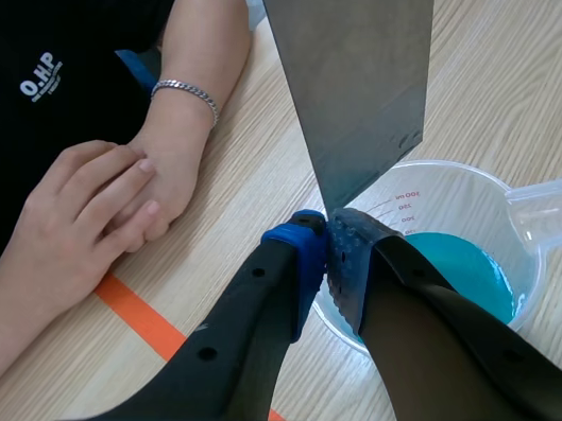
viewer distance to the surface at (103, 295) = 338 millimetres.
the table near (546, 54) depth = 305 millimetres.
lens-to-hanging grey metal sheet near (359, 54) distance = 94 millimetres.
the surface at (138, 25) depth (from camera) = 464 millimetres.
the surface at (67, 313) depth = 342 millimetres.
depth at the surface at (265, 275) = 90 millimetres.
